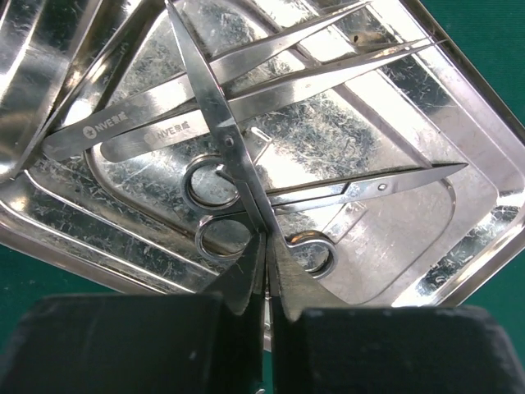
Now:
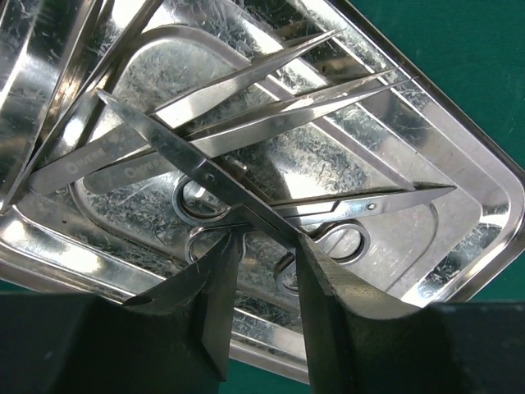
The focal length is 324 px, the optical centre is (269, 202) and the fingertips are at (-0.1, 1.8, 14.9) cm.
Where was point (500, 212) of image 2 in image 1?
[516, 193]
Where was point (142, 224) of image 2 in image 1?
[158, 196]
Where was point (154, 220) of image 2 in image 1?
[171, 192]
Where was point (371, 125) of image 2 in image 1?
[398, 100]
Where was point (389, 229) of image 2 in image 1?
[407, 211]
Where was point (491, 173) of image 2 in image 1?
[511, 156]
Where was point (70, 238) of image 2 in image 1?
[82, 208]
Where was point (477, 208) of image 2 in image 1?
[493, 192]
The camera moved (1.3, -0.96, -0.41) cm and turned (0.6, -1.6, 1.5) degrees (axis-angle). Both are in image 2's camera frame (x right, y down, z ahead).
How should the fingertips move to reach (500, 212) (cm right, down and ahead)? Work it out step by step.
Match in image 1: (516, 193)
Lens distortion: small
Corrected for the turn = (516, 193) rotated by (-0.6, 1.6, -1.5) degrees = (530, 190)
Parallax in x = 530 − 500 = 30 px
Pixels from centre = 530 − 269 = 261 px
Depth = (focal length × move right − pixels from centre × move ahead) ÷ parallax = (324 × 1.3 − 261 × (-0.41)) ÷ 30 = (421.2 − (-107.01)) ÷ 30 = 528.21 ÷ 30 = 17.6 cm
Right of the camera ≈ 12.8 cm
Down from the camera ≈ 0.6 cm
Offset = (right, down, depth) − fingertips = (12.8, 0.6, 17.6) − (-0.1, 1.8, 14.9) = (12.9, -1.2, 2.7) cm
If I closed now, would that point be between the fingertips? no
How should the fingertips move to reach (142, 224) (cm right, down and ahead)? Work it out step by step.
Match in image 1: (158, 196)
Lens distortion: small
Corrected for the turn = (158, 196) rotated by (-0.6, 1.6, -1.5) degrees = (168, 202)
Parallax in x = 168 − 142 = 26 px
Pixels from centre = 168 − 269 = -101 px
Depth = (focal length × move right − pixels from centre × move ahead) ÷ parallax = (324 × 1.3 − (-101) × (-0.41)) ÷ 26 = (421.2 − 41.41) ÷ 26 = 379.79 ÷ 26 = 14.6 cm
Right of the camera = (x − centre x) × depth ÷ focal length = (142 − 269) × 14.6 ÷ 324 = -5.7 cm
Down from the camera = (y − centre y) × depth ÷ focal length = (224 − 202) × 14.6 ÷ 324 = 1.0 cm
Offset = (right, down, depth) − fingertips = (-5.7, 1.0, 14.6) − (-0.1, 1.8, 14.9) = (-5.6, -0.8, -0.3) cm
If I closed now, would that point be between the fingertips? no
